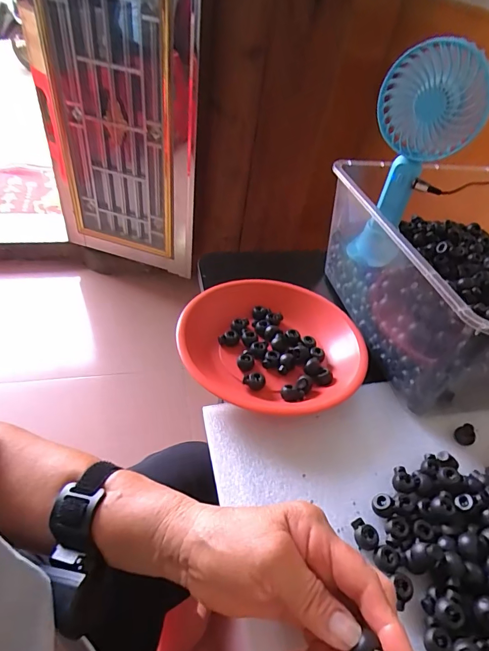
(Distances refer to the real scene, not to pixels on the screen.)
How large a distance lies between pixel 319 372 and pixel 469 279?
191 millimetres

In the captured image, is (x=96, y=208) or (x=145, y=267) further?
(x=145, y=267)

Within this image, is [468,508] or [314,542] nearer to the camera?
[314,542]

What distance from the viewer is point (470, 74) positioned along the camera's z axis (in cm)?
35.4

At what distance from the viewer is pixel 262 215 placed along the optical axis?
1.475 m

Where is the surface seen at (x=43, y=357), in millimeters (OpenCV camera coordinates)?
(-867, 138, 1728)

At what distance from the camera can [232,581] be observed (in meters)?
0.234

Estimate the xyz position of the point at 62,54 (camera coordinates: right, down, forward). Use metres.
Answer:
(-0.489, -0.728, 1.076)

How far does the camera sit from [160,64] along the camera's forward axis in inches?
57.74

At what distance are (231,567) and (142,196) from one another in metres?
1.240

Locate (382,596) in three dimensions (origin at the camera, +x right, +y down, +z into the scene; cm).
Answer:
(7.8, 15.3, 22.6)

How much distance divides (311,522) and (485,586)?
140mm

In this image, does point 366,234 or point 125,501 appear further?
point 366,234

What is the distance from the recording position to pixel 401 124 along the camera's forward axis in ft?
1.375

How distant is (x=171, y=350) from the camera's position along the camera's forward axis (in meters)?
1.715

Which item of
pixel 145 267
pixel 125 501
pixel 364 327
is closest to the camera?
pixel 125 501

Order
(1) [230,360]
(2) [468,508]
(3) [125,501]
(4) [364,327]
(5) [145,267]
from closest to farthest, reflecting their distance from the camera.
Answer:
(3) [125,501] < (2) [468,508] < (1) [230,360] < (4) [364,327] < (5) [145,267]

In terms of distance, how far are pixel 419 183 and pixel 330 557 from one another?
37.4cm

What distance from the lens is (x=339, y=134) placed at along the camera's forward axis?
127.8 cm

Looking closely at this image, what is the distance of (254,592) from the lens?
232 millimetres

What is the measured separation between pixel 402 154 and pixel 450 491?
13.07 inches

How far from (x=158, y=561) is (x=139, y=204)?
4.027ft

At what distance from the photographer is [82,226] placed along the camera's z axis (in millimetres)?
1398
